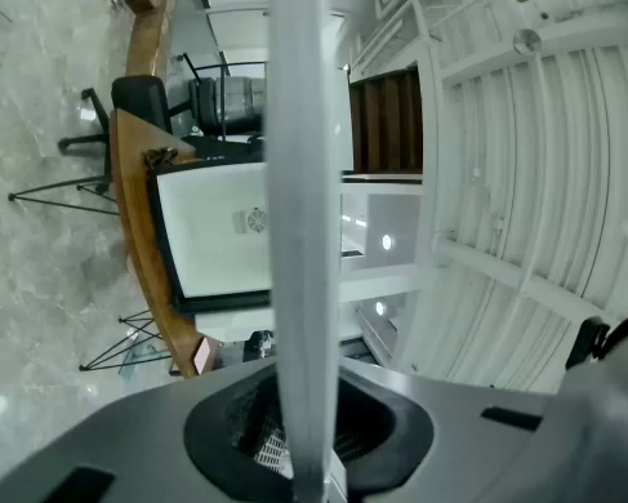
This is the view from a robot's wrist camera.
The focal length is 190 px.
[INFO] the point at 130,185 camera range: 36cm
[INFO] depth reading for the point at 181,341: 54cm
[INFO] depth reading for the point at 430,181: 180cm
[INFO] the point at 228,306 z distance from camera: 57cm
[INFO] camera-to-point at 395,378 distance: 7cm
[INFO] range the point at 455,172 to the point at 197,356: 252cm
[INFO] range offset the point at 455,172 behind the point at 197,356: 110cm
